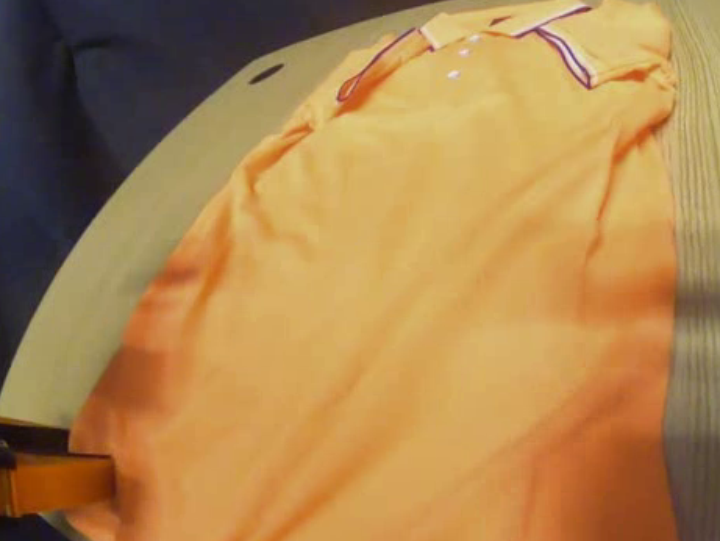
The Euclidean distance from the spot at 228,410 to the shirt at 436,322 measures 10.4 cm.
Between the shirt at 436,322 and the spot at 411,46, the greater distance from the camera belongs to the spot at 411,46.
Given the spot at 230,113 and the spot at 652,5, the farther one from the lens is the spot at 230,113.
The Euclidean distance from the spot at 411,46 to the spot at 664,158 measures 29.9 cm.
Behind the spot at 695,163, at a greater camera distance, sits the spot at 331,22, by 51.7 cm.
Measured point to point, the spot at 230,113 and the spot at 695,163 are 54.6 cm apart.
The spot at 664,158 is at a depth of 21.1 cm.
